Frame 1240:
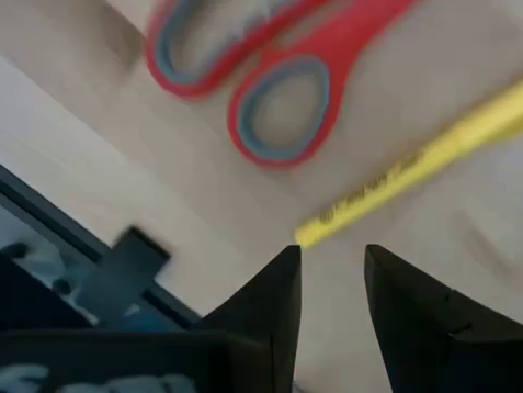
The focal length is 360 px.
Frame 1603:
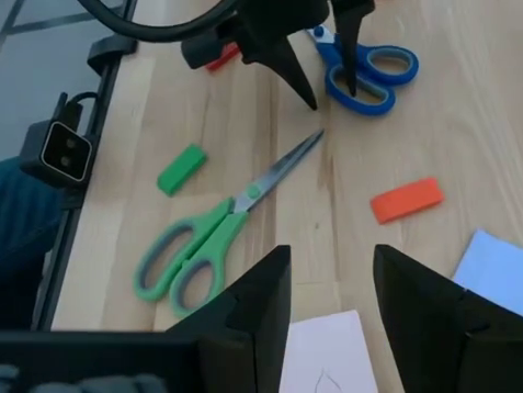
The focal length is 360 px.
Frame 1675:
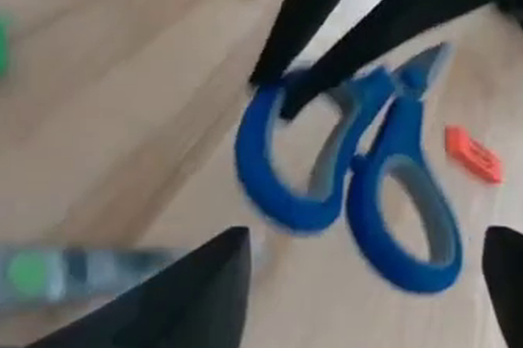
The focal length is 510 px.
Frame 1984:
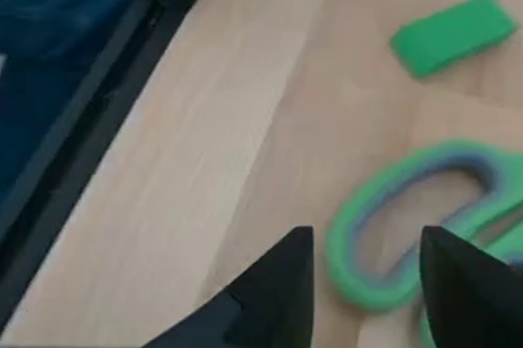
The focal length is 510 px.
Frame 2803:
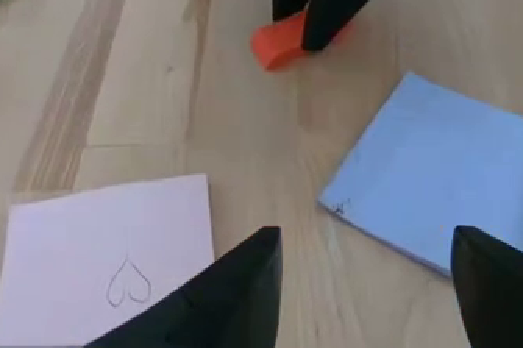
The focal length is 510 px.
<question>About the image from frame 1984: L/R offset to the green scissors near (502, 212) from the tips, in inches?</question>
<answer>1.9 to the right</answer>
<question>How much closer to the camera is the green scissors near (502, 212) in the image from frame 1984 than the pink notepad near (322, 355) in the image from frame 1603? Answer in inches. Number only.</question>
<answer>2.5</answer>
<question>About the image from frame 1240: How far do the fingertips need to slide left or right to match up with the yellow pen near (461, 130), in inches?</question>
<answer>2.1 to the right</answer>
